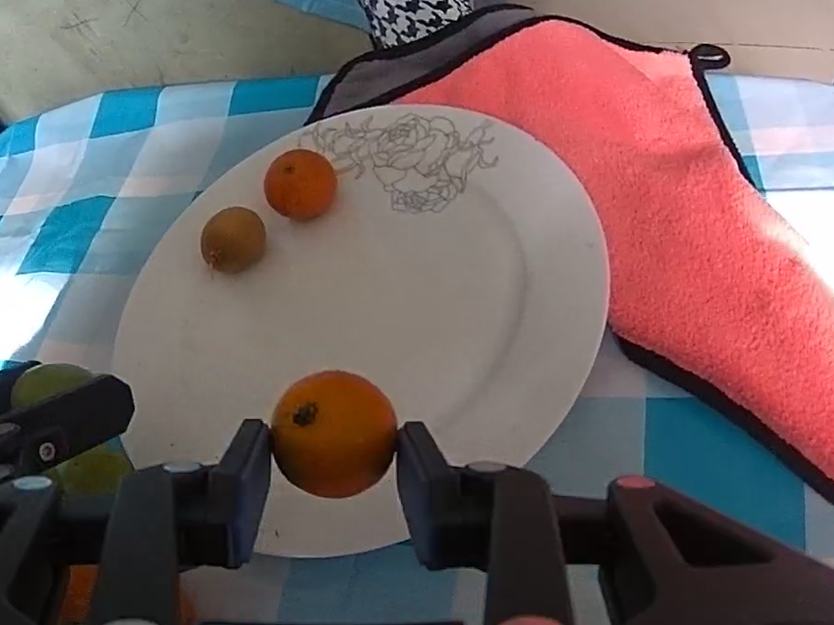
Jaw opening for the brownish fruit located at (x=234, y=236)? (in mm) 30 mm
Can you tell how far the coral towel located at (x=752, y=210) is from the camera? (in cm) 19.4 cm
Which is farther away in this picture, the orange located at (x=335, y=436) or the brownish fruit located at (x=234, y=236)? the brownish fruit
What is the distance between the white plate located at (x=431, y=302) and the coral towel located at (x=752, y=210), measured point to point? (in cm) 12.2 cm
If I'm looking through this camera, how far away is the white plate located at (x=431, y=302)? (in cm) 25.4 cm
